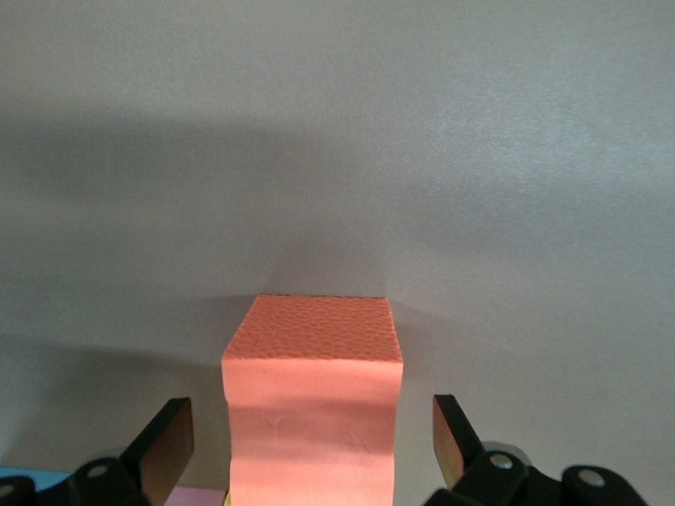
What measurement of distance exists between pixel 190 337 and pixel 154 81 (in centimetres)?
11.5

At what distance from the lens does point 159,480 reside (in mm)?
121

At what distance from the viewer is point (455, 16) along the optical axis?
16.0cm

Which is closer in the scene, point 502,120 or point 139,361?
point 502,120

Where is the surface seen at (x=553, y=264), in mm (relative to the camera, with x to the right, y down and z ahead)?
(97, 4, 186)

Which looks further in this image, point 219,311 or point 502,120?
point 219,311

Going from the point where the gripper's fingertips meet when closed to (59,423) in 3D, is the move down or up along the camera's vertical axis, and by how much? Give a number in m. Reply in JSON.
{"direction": "down", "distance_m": 0.028}

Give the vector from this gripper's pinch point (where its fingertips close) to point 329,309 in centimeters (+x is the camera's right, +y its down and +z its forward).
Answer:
(0.6, -3.6, 1.1)

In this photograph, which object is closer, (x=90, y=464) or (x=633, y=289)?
(x=90, y=464)

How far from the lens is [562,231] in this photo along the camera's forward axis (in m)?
0.182

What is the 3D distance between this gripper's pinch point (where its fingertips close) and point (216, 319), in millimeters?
63

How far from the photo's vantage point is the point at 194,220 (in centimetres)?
18.2

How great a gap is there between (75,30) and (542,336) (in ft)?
0.799

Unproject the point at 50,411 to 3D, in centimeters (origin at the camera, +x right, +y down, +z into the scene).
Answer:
(-14.9, 8.1, 20.8)

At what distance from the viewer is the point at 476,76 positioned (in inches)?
6.54

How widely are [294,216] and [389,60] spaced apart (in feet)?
0.248

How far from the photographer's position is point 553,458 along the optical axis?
21.2cm

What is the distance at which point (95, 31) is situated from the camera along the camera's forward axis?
163 millimetres

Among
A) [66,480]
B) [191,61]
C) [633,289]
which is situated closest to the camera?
[66,480]

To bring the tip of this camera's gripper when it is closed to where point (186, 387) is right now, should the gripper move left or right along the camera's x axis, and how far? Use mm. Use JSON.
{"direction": "left", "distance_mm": 66}

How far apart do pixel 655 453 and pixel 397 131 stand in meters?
0.213

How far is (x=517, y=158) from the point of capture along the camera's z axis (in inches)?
6.85

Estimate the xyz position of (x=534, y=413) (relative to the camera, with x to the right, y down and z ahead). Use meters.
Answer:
(0.098, 0.081, 0.205)

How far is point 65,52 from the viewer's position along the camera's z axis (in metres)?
0.165

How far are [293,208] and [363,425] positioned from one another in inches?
3.72

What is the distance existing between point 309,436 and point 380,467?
2.6cm

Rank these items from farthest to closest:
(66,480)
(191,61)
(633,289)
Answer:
(633,289) > (191,61) > (66,480)
